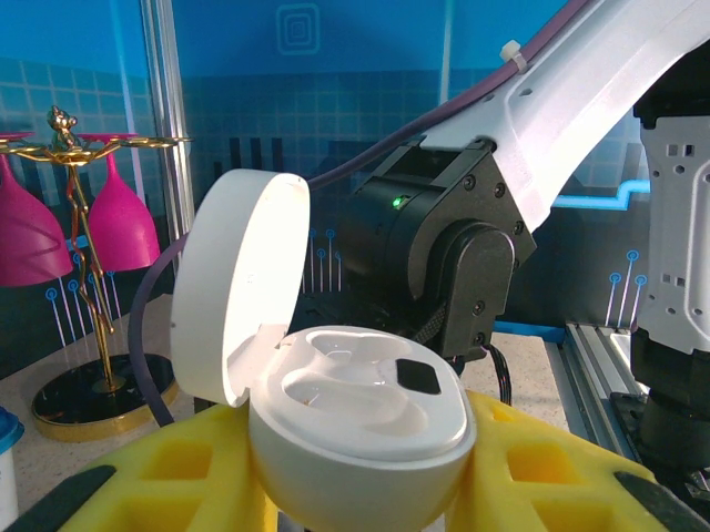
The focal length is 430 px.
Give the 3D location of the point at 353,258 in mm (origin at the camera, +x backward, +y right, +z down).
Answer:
(-211, -1, -3)

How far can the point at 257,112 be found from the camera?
770mm

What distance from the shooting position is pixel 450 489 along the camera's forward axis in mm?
73

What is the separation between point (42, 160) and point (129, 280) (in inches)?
15.18

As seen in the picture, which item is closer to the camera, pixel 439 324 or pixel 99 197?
pixel 439 324

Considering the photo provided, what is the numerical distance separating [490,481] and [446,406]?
0.016 m

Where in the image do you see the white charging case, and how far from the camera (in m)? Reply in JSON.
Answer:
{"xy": [361, 426], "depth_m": 0.073}

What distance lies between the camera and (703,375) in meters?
0.348

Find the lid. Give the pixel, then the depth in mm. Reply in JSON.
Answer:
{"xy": [239, 283], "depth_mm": 80}

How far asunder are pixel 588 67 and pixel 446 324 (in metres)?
0.140

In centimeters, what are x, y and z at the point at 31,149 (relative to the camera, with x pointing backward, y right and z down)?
(-39.3, -29.8, -10.7)

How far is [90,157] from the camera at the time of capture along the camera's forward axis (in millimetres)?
430

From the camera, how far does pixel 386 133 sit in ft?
2.366

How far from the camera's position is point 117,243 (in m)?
0.534

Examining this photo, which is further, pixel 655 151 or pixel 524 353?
pixel 524 353

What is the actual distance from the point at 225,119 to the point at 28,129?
1.008 feet

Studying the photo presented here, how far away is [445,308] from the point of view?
16.9cm

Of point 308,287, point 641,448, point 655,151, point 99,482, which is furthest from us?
point 308,287

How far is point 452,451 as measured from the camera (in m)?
0.071
